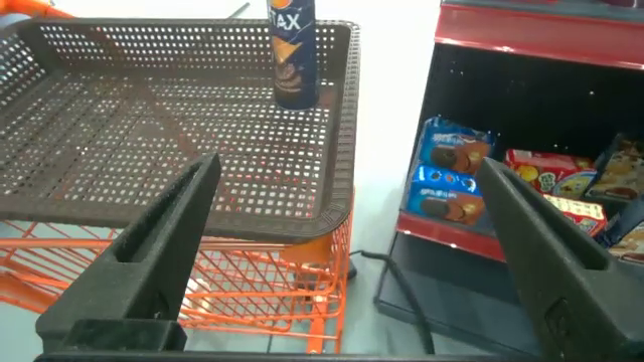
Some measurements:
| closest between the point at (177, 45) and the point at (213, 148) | point at (213, 148) |
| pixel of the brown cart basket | (151, 120) |
